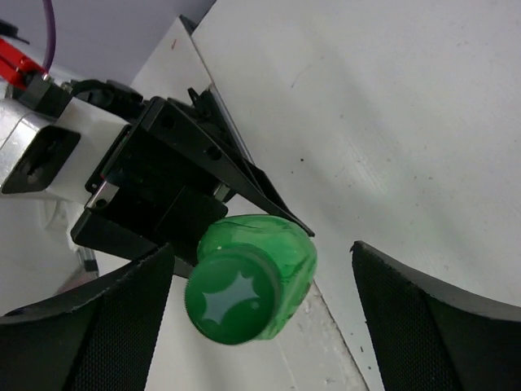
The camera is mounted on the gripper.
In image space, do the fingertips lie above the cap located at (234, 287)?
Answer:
Yes.
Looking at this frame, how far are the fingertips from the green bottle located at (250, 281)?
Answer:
Approximately 40 mm.
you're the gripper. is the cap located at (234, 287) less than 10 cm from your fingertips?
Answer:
Yes
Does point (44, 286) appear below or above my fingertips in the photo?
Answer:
Below.
